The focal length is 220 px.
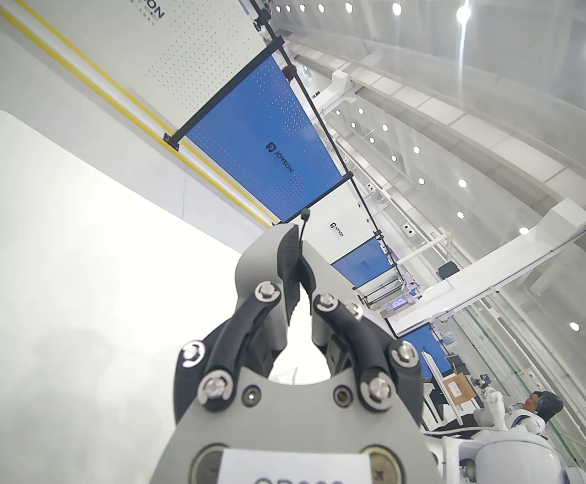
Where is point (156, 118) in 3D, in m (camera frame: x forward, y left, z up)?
(1.547, 1.045, 0.907)

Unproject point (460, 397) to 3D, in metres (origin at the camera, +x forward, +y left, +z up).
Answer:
(1.916, -1.509, -1.455)

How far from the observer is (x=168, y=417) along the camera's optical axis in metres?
0.20

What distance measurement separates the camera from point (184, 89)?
4.386 ft

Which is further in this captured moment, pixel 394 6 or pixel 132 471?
pixel 394 6

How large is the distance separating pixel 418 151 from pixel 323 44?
145.88 inches

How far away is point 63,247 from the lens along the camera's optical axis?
20.0 centimetres

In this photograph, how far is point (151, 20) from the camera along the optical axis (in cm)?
107.4

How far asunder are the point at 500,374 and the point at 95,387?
274.06 inches

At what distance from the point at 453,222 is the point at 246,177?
5.43m

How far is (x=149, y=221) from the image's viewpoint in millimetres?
316

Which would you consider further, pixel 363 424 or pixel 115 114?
pixel 115 114

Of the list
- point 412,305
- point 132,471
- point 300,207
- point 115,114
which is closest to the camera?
point 132,471

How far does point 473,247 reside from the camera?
5.00 m

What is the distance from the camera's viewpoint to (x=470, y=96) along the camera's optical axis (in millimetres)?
4015

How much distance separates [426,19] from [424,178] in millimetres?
3338

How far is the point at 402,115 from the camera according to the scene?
5.34 m
